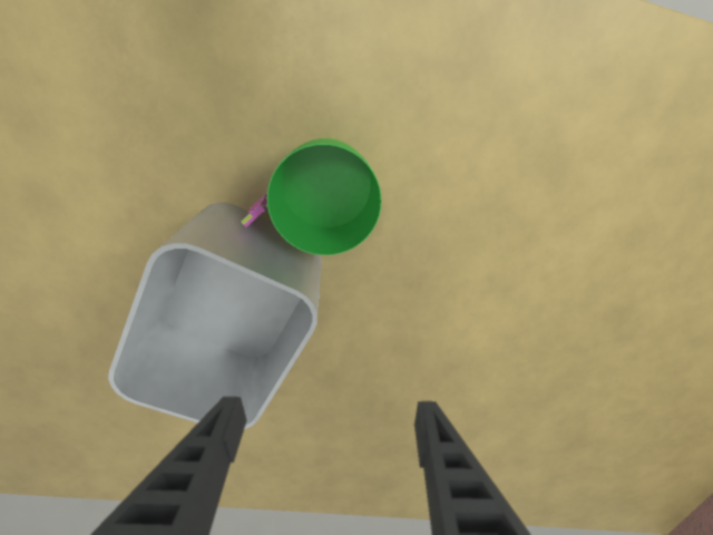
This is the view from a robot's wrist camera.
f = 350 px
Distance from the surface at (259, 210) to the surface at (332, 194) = 9 centimetres
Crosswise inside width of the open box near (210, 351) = 15 centimetres
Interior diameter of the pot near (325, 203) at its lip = 11 centimetres
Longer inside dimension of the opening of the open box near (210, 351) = 19 centimetres
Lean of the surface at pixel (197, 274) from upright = 90°
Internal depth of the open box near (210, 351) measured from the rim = 12 centimetres
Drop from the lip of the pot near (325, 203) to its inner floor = 7 centimetres
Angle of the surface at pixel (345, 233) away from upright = 3°
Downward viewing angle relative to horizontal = 63°
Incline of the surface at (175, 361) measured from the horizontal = 90°
